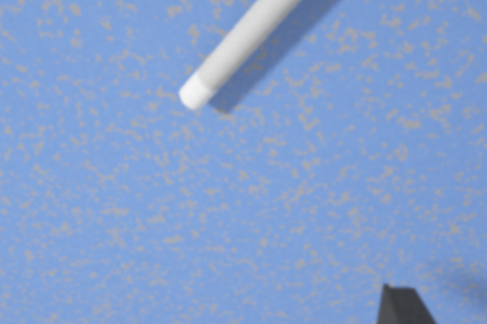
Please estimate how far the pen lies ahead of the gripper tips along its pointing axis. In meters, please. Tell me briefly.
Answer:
About 0.082 metres along the axis.
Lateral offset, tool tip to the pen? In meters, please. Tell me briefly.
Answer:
It's 0.025 metres right.
